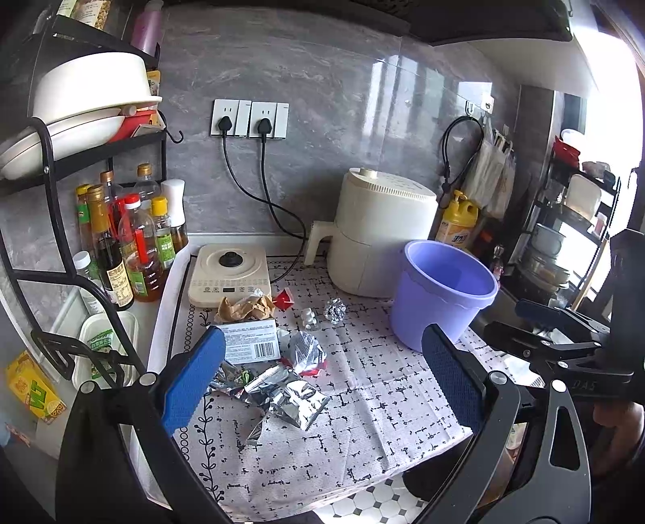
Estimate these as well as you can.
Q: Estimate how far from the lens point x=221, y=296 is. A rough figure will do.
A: about 0.44 m
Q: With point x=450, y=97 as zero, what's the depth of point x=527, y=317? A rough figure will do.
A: about -0.38 m
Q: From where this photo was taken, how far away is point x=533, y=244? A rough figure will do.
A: about 0.65 m
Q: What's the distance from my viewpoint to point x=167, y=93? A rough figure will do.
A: about 0.39 m
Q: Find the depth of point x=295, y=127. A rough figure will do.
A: about 0.53 m
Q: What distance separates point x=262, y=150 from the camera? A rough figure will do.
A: about 0.52 m
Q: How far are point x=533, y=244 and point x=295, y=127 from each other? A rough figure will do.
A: about 0.87 m
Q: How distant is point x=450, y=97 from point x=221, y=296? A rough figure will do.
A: about 0.82 m
